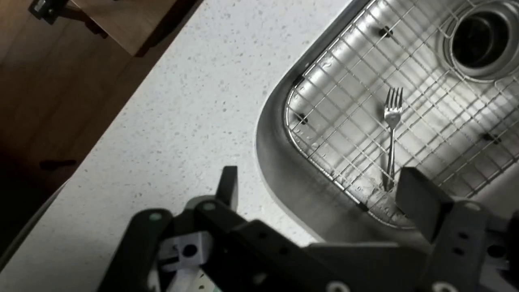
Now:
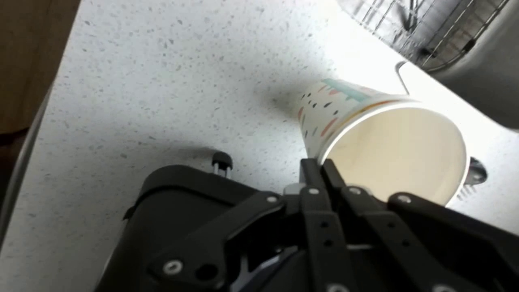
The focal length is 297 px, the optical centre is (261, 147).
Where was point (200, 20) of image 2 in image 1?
[162, 186]
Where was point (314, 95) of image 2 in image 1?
hidden
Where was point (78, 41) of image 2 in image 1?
[75, 180]
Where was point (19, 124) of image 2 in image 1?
[66, 156]
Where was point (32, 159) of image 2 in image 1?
[20, 247]
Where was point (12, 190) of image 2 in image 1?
[9, 251]
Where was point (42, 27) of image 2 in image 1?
[111, 86]
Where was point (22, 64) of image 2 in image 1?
[86, 110]
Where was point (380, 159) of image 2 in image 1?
out of view
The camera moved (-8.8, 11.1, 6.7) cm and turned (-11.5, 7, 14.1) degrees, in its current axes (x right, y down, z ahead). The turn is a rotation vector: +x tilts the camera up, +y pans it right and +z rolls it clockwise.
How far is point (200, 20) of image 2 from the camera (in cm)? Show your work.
Same point in image 1: (162, 186)
Lens distortion: small
Corrected for the turn = (162, 186) rotated by (11.5, -7, -14.1) degrees = (128, 155)
Parallax in y = 155 - 20 = 135 px
Pixels from centre = 155 - 147 = 8 px
Depth = (focal length · move down - pixels from centre · move ahead) / parallax = (297 · 11.1 - 8 · 6.7) / 135 = (3296.7 - 53.6) / 135 = 3243.1 / 135 = 24.0 cm
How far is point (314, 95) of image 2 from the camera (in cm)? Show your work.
Same point in image 1: hidden, so can't triangulate
Depth ≈ 23.5 cm
